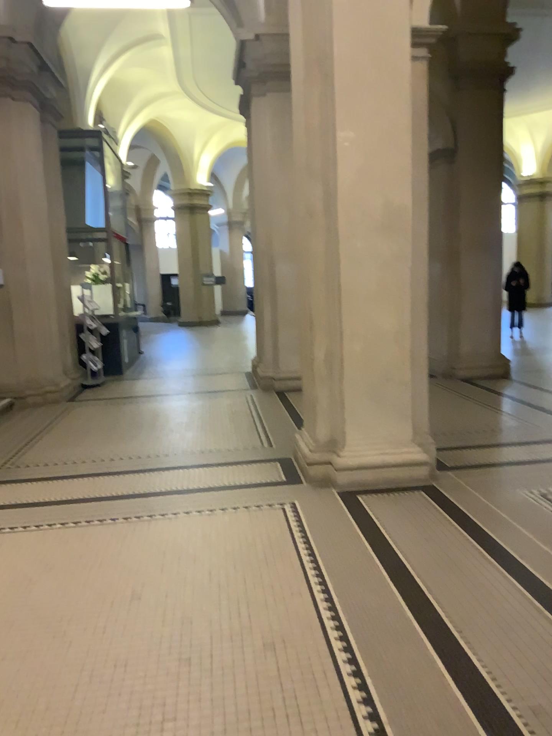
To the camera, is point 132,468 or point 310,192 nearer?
point 310,192

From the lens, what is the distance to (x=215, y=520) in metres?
3.94

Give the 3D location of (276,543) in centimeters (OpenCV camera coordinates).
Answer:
(1, 107, 355)

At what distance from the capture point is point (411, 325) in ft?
14.6

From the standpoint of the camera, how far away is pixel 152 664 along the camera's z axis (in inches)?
96.6

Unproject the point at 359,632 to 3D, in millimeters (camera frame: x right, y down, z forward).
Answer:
(362, 1165, 2607)

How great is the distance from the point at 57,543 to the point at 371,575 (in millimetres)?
1909

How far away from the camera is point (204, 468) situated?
4961 millimetres

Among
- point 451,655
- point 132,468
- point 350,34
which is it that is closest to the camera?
point 451,655

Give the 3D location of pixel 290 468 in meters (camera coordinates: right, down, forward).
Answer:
(0.12, 0.87, 4.88)

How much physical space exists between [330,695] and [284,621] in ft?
1.70

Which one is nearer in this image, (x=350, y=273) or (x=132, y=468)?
(x=350, y=273)

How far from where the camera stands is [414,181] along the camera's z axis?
4.34m

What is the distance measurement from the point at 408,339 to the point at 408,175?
1157 millimetres

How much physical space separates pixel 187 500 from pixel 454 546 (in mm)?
1876

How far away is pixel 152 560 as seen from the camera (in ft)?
11.1

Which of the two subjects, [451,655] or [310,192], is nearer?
[451,655]

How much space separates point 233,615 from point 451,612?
0.99m

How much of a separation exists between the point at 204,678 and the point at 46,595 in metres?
1.12

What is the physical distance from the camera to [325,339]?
4547mm

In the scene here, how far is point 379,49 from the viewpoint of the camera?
4113mm

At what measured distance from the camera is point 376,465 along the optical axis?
14.5 feet

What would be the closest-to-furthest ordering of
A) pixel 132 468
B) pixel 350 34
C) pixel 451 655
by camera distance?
1. pixel 451 655
2. pixel 350 34
3. pixel 132 468
